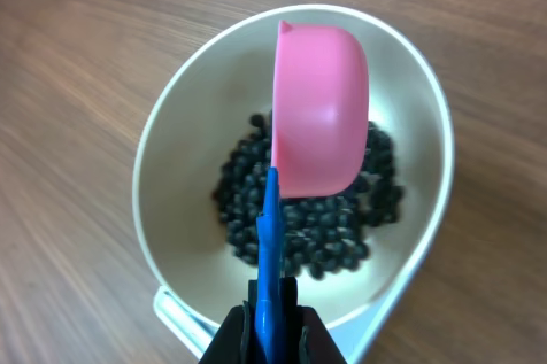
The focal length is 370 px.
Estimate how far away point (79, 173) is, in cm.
39.9
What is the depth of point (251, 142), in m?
0.252
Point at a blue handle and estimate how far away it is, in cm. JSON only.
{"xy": [270, 224], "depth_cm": 9.5}
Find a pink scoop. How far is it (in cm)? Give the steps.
Position in the image: (321, 70)
Opposite edges: (317, 195), (323, 26)
Size in the image = √((323 − 317)² + (195 − 26)²) = 169 px
Actual size ≈ 6.5 cm
Depth = focal length × actual size / size in the image = 370 × 6.5 / 169 = 14.2 cm
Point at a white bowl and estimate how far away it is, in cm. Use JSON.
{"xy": [216, 92], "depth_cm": 23.7}
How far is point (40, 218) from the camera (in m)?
0.412
